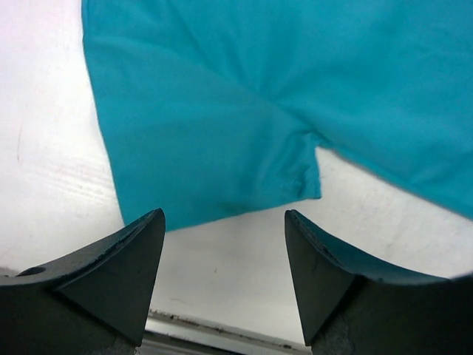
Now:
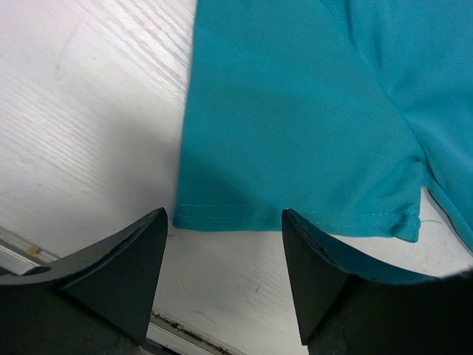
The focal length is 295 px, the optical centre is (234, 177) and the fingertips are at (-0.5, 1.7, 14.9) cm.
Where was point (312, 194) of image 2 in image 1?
[226, 186]
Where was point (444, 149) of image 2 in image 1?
[324, 117]
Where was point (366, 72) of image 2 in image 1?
[233, 83]
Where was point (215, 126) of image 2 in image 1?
[133, 159]
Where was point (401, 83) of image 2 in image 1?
[265, 82]
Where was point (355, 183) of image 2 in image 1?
[257, 166]
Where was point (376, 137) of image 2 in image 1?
[260, 126]
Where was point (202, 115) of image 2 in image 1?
[121, 155]
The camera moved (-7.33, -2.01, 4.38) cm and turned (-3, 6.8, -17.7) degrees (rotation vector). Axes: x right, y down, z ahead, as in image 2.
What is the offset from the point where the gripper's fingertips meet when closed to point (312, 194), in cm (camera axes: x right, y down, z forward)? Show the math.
Same point in image 1: (226, 186)
Lens distortion: small
Corrected for the turn = (226, 186) rotated by (3, -6.8, 17.7) degrees = (191, 162)
Disparity in x = 191 - 312 = -121 px
Pixels from centre = 191 - 234 = -43 px
Depth = (focal length × move right - pixels from centre × move ahead) / disparity = (295 × (-7.33) - (-43) × 4.38) / (-121) = (-2162.35 - (-188.34)) / (-121) = -1974.01 / (-121) = 16.3 cm
Right of the camera = (x - centre x) × depth / focal length = (312 - 234) × 16.3 / 295 = 4.3 cm
Down from the camera = (y - centre y) × depth / focal length = (194 - 177) × 16.3 / 295 = 0.9 cm
Offset = (right, down, depth) - fingertips = (4.3, 0.9, 16.3) - (-0.5, 1.7, 14.9) = (4.8, -0.8, 1.4) cm
Between the fingers? no
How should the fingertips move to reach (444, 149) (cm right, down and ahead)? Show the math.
Same point in image 1: (324, 117)
Lens distortion: small
Corrected for the turn = (324, 117) rotated by (3, -6.8, 17.7) degrees = (304, 128)
Disparity in x = 304 - 444 = -140 px
Pixels from centre = 304 - 234 = 70 px
Depth = (focal length × move right - pixels from centre × move ahead) / disparity = (295 × (-7.33) - 70 × 4.38) / (-140) = (-2162.35 - 306.6) / (-140) = -2468.95 / (-140) = 17.6 cm
Right of the camera ≈ 12.7 cm
Down from the camera ≈ -1.6 cm
Offset = (right, down, depth) - fingertips = (12.7, -1.6, 17.6) - (-0.5, 1.7, 14.9) = (13.2, -3.3, 2.7) cm
Between the fingers? no
